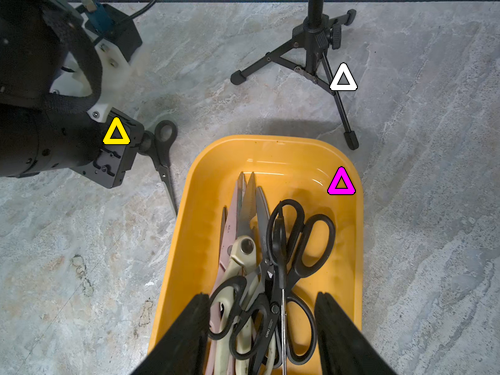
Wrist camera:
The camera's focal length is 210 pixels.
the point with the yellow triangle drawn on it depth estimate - 22.4 cm
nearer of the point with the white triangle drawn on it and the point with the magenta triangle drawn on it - the point with the magenta triangle drawn on it
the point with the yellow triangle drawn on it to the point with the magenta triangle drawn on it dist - 23.3 cm
